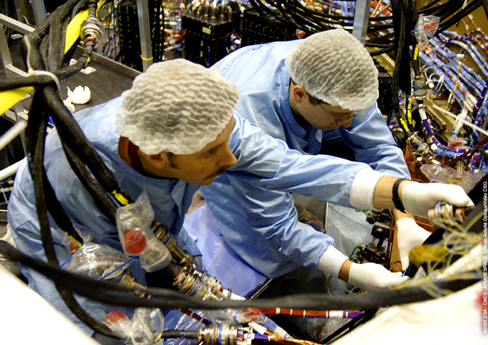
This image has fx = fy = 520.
> When you look at this photo, can you tell me which of the two, the white glove at pixel (431, 196) or the eyeglasses at pixel (344, 121), is positioned farther away from the camera that took it?
The eyeglasses.
> Distance of the man wearing glasses at pixel (306, 124) from the lens? A rough figure will do.
About 1.8 m.
> How far is the clear plastic bag at pixel (141, 234) from where the picture was taken? A rough figure will do.
About 1.1 m.
